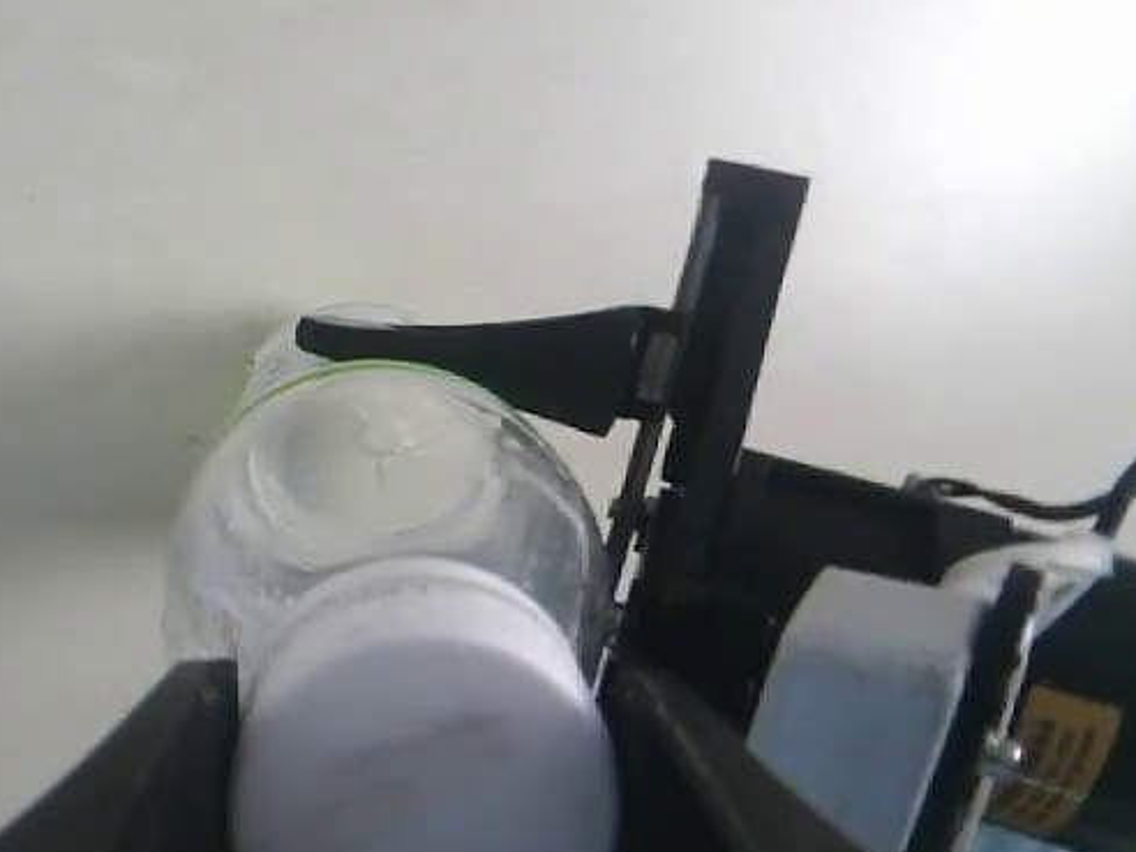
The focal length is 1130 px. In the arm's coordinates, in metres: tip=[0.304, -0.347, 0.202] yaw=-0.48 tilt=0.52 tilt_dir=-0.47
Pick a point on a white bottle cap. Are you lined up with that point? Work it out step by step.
White bottle cap: at (490, 804)
Spot straight below the gripper: (21, 325)
Gap right in the image ~ -0.010 m, ignoring height (the point only appears right of the landing spot because of the viewpoint)
Gap up in the image ~ 0.015 m, ignoring height (the point only appears below the landing spot because of the viewpoint)
Image right, in the arm's axes = (cos(yaw), sin(yaw)) = (cos(-0.48), sin(-0.48)) = (0.887, -0.462)
Image up, in the arm's axes = (-sin(yaw), cos(yaw)) = (0.462, 0.887)
Move = gap right * image right + gap up * image up = -0.010 * (0.887, -0.462) + 0.015 * (0.462, 0.887) = (-0.002, 0.018) m
New position = tip + move = (0.304, -0.347) + (-0.002, 0.018) = (0.302, -0.329) m
Distance to move = sqrt((-0.002)**2 + 0.018**2) = 0.018 m
Lined up (within 0.02 m)? 0.018 < 0.02, so yes
